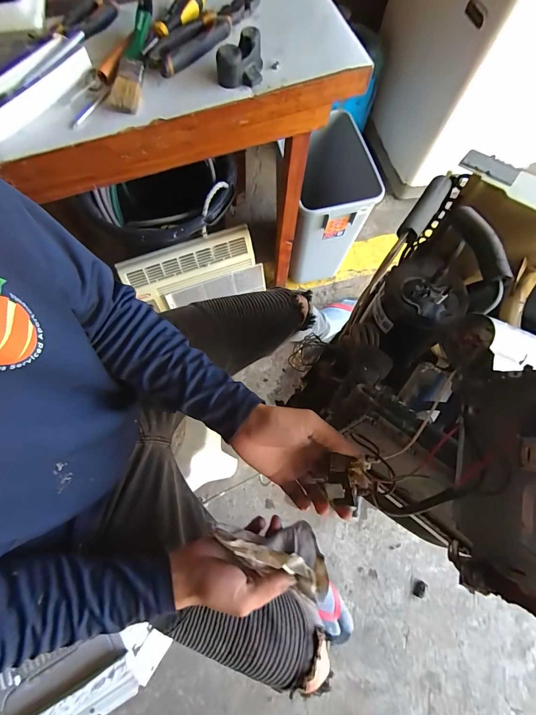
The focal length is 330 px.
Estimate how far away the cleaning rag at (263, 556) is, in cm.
39.8
